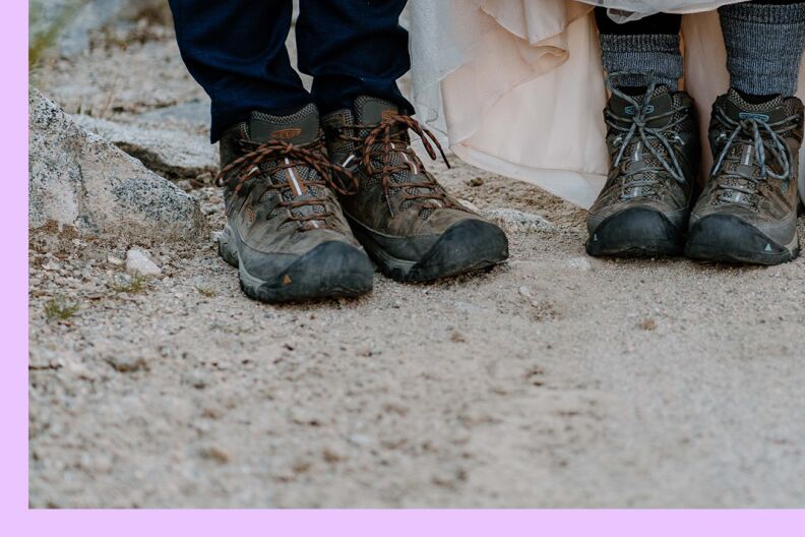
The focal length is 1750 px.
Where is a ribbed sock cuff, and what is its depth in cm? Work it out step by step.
Pixel: (764, 46)
Edge pixels: (763, 4), (764, 92)
Size in the image = √((764 - 763)² + (92 - 4)²) = 88 px
Real size ≈ 7.9 cm
Distance from the camera = focal length · real size / size in the image = 1750 · 7.9 / 88 = 157.1 cm
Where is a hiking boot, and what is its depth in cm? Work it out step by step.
Pixel: (288, 213)
Edge pixels: (254, 113), (315, 298)
Size in the image = √((315 - 254)² + (298 - 113)²) = 195 px
Real size ≈ 16.2 cm
Distance from the camera = focal length · real size / size in the image = 1750 · 16.2 / 195 = 145.4 cm
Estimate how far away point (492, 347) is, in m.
1.350
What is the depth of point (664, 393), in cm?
127.4
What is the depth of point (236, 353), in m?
1.320
